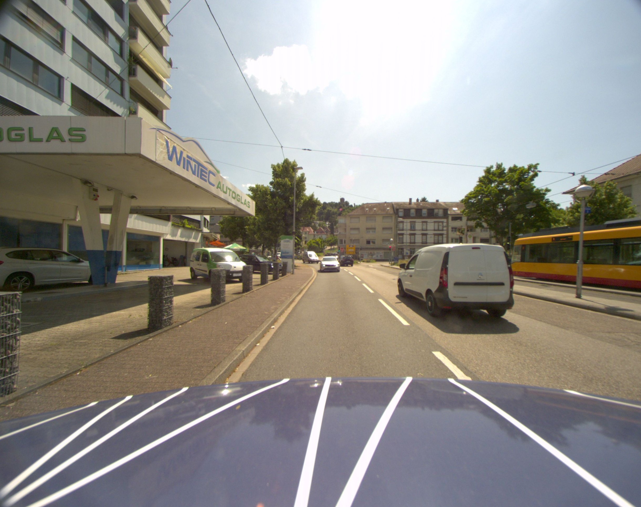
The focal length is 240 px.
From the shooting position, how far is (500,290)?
4.52 meters

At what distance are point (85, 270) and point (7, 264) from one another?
2.42 m

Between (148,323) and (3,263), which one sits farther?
(3,263)

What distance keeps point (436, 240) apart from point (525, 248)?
46442mm

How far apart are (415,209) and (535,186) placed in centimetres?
3947

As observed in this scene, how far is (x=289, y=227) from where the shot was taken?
30980 millimetres

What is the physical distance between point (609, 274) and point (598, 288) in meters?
2.24

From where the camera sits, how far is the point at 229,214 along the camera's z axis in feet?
43.5

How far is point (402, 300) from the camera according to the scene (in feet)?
26.8

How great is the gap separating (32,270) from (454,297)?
1363 cm

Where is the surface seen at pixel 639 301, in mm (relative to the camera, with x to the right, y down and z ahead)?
(11910, 1784, 8395)

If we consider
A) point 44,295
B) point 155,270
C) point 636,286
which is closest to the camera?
point 44,295

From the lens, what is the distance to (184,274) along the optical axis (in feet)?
59.1

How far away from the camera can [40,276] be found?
29.9 feet

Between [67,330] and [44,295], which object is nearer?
[67,330]

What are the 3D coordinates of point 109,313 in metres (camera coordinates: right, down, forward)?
(-5.37, 1.54, 6.29)

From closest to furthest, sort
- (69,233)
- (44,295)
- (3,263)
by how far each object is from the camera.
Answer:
(3,263)
(44,295)
(69,233)

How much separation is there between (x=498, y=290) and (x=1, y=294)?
52.2 feet

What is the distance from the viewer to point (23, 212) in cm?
1124

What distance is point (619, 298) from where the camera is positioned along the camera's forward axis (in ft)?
29.3

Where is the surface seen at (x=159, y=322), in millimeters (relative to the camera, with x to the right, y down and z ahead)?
(-2967, 1286, 4518)

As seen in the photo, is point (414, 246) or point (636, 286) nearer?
point (636, 286)

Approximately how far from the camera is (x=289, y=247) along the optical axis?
19.9 m
